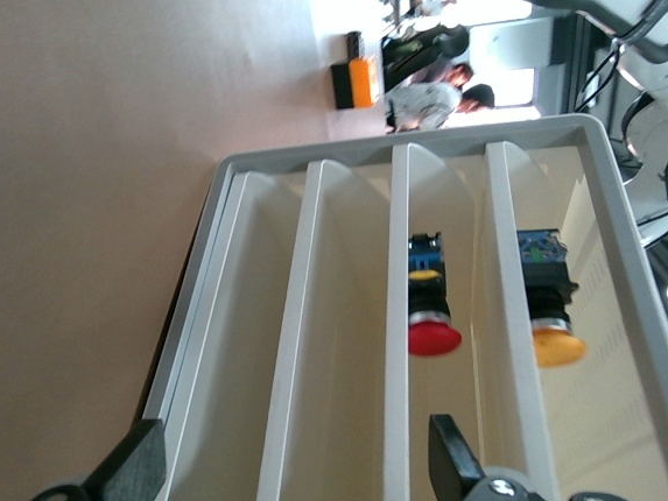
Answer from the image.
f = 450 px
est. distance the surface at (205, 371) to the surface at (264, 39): 13.9 inches.
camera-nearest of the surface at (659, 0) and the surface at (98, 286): The surface at (98, 286).
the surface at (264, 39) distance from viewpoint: 18.8 inches.
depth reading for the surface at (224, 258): 12.9 inches.
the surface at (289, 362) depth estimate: 10.0 inches.
